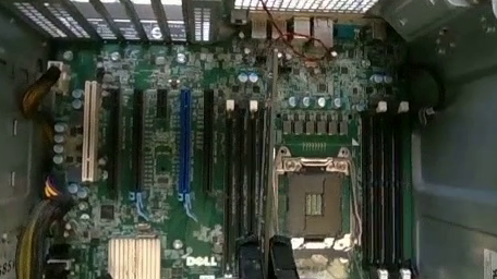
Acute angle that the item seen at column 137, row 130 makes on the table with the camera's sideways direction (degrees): 89
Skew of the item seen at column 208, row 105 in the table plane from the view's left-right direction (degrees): 89
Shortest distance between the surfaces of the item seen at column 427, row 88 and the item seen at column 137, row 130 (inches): 9.5
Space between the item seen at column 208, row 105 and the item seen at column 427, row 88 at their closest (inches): 7.0
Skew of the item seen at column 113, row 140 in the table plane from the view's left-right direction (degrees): 90
